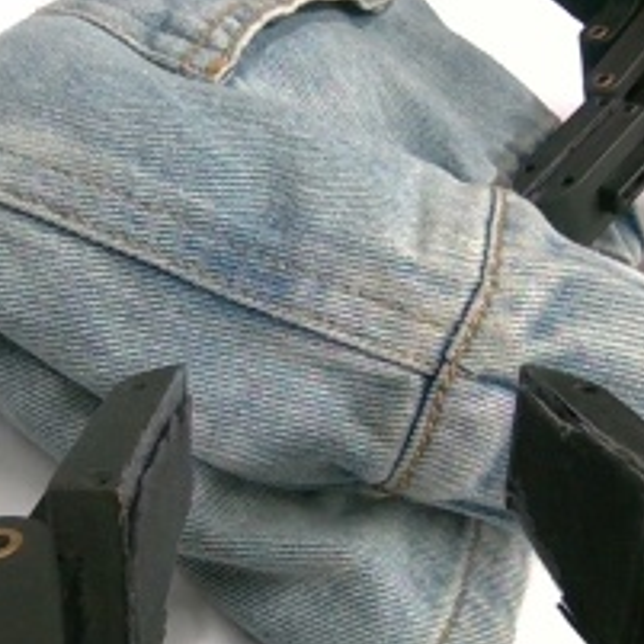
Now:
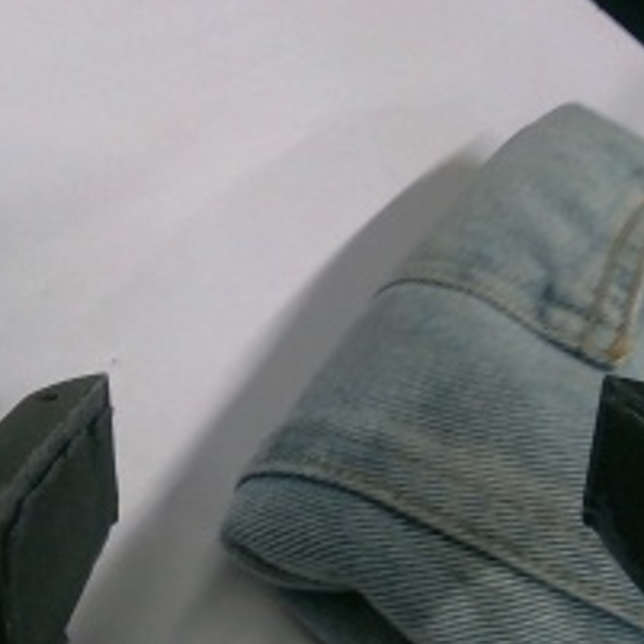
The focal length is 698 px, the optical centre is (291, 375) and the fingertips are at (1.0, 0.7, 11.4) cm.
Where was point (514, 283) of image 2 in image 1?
[130, 12]
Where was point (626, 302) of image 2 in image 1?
[238, 31]
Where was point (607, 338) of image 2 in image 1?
[208, 57]
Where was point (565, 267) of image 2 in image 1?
[188, 2]
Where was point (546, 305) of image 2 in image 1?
[158, 32]
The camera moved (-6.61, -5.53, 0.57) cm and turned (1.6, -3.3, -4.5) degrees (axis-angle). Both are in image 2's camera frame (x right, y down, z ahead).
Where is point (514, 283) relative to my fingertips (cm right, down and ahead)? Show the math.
Same point in image 1: (130, 12)
Lens distortion: small
Corrected for the turn = (130, 12) rotated by (-1.6, 3.3, 4.5) degrees = (201, 30)
Parallax in x = 201 - 514 = -313 px
Pixels from centre = 201 - 291 = -90 px
Depth = (focal length · move right - pixels from centre · move ahead) / parallax = (698 · (-6.61) - (-90) · 0.57) / (-313) = (-4613.78 - (-51.3)) / (-313) = -4562.48 / (-313) = 14.6 cm
Right of the camera = (x - centre x) · depth / focal length = (514 - 291) · 14.6 / 698 = 4.7 cm
Down from the camera = (y - centre y) · depth / focal length = (283 - 375) · 14.6 / 698 = -1.9 cm
Offset = (right, down, depth) - fingertips = (4.7, -1.9, 14.6) - (1.0, 0.7, 11.4) = (3.7, -2.6, 3.2) cm
Between the fingers? no
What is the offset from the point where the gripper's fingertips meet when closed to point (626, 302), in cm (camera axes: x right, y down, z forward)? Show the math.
Same point in image 1: (238, 31)
Lens distortion: small
Corrected for the turn = (238, 31) rotated by (-1.6, 3.3, 4.5) degrees = (305, 54)
Parallax in x = 305 - 626 = -321 px
Pixels from centre = 305 - 291 = 14 px
Depth = (focal length · move right - pixels from centre · move ahead) / parallax = (698 · (-6.61) - 14 · 0.57) / (-321) = (-4613.78 - 7.98) / (-321) = -4621.76 / (-321) = 14.4 cm
Right of the camera = (x - centre x) · depth / focal length = (626 - 291) · 14.4 / 698 = 6.9 cm
Down from the camera = (y - centre y) · depth / focal length = (302 - 375) · 14.4 / 698 = -1.5 cm
Offset = (right, down, depth) - fingertips = (6.9, -1.5, 14.4) - (1.0, 0.7, 11.4) = (5.9, -2.2, 3.0) cm
Between the fingers? no
